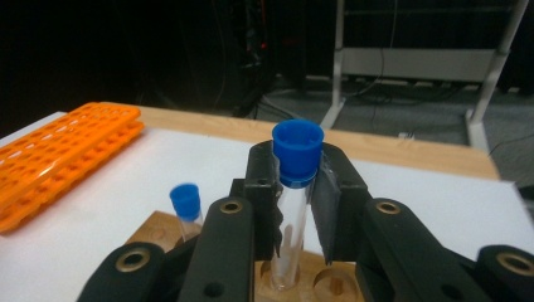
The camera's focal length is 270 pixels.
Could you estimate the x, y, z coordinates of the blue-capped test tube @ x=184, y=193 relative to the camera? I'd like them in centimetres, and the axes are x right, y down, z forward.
-4.7, 2.5, 15.7
